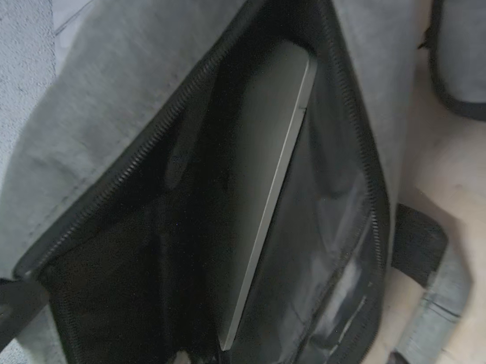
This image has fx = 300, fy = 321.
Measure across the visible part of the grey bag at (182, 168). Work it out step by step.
Actual size: about 15.2 cm
Edges: (15, 148), (397, 194)
Size in the image = sqrt((397 - 15)^2 + (194 - 148)^2) = 385 px
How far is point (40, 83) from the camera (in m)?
0.50
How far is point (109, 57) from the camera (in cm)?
9.9
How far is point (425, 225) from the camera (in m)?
0.17
